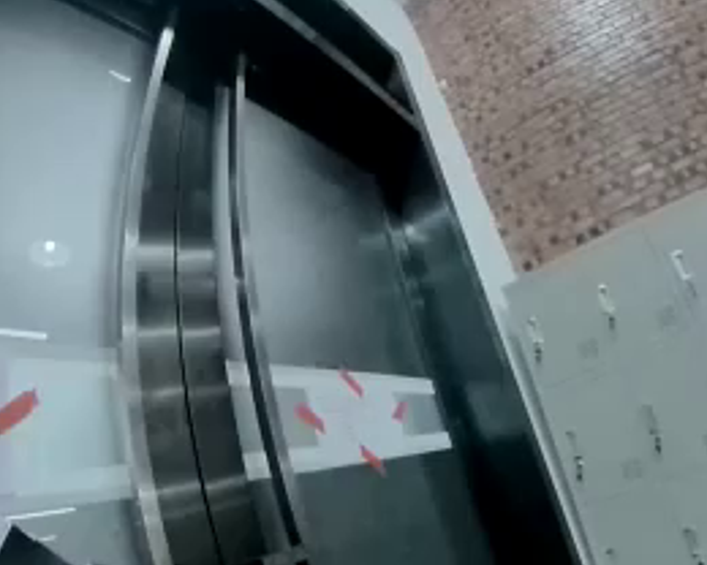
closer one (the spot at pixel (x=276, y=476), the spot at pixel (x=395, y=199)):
spot at pixel (x=276, y=476)
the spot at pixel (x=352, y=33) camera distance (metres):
1.97
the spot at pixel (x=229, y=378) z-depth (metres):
0.84
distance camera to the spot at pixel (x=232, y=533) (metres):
0.66
